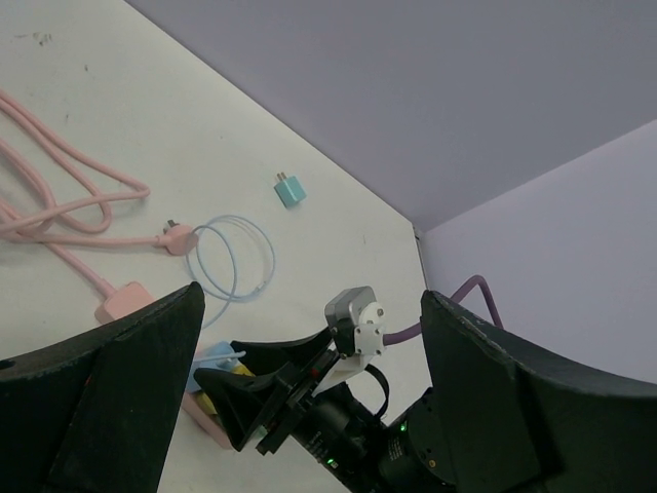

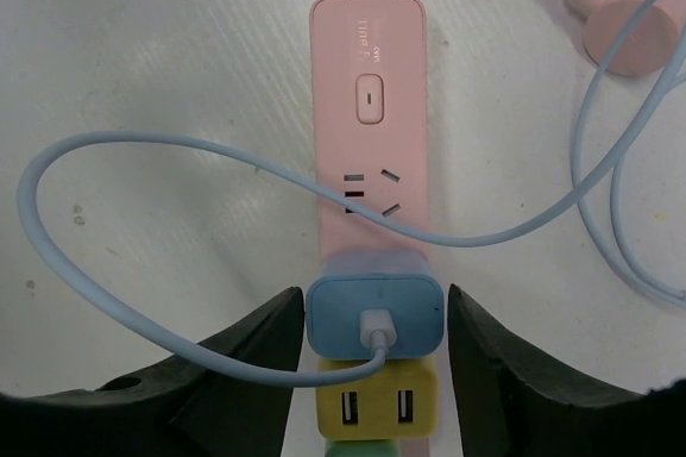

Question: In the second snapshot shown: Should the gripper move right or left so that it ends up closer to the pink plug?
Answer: right

